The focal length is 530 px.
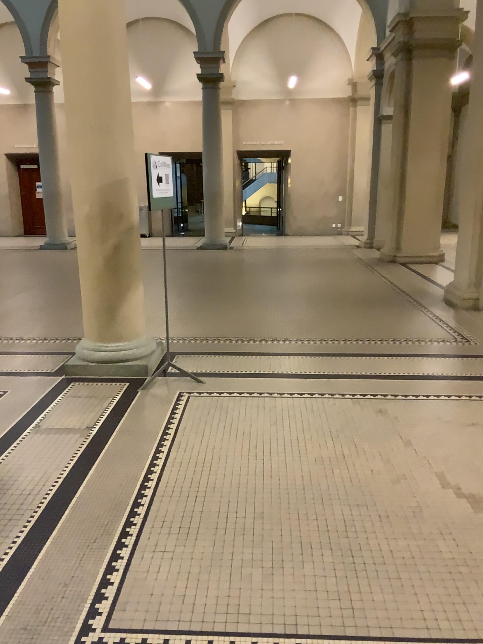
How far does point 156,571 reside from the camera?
225 centimetres

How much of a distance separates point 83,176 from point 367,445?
296cm

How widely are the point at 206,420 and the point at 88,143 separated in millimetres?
2351

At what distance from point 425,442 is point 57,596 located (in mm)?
2252

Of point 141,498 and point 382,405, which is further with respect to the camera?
point 382,405

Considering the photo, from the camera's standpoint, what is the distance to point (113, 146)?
4301 millimetres

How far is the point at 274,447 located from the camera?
329 centimetres

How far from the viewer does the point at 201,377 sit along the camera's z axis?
441 centimetres

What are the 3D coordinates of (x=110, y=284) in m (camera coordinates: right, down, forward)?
(-1.11, -0.26, 4.55)

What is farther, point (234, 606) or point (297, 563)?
point (297, 563)

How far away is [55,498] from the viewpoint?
2.77 meters

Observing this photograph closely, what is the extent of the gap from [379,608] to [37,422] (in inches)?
99.9

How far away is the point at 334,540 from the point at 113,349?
2.81 metres

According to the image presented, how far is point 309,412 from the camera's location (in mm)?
3795

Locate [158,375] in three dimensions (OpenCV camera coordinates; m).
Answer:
(-0.68, 0.50, 4.46)

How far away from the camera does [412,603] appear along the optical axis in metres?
2.07

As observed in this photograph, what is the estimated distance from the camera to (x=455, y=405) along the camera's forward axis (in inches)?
153

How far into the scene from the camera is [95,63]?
4.10 meters

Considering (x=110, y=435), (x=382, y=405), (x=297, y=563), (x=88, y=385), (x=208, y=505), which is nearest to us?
(x=297, y=563)

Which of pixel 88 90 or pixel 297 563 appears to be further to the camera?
pixel 88 90

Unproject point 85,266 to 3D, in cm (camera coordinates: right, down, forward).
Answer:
(-128, -40, 440)

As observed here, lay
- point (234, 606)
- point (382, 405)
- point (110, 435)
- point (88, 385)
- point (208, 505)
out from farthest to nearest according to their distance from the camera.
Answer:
point (88, 385), point (382, 405), point (110, 435), point (208, 505), point (234, 606)

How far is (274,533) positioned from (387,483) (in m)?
0.76
